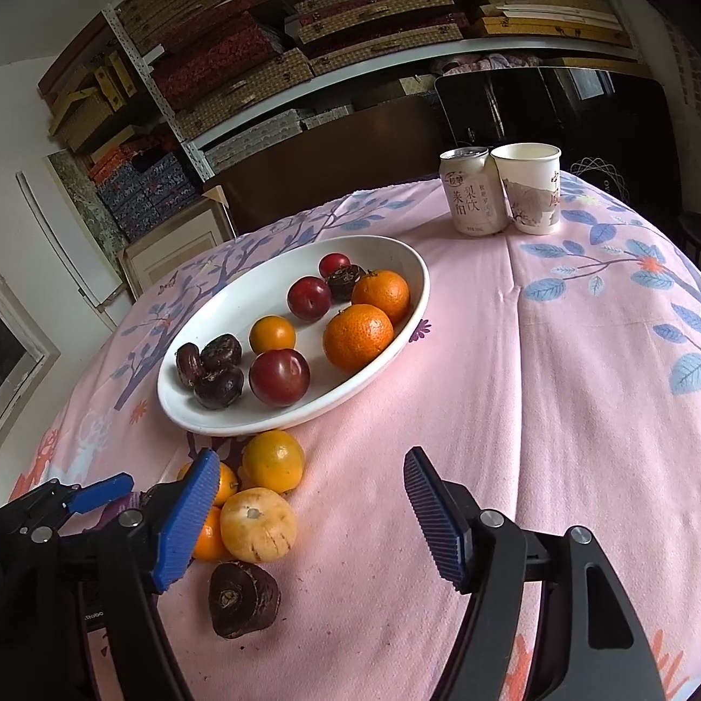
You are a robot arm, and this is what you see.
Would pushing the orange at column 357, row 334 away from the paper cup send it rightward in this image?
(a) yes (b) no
(b) no
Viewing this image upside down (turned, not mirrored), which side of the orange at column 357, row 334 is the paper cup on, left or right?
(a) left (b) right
(a) left
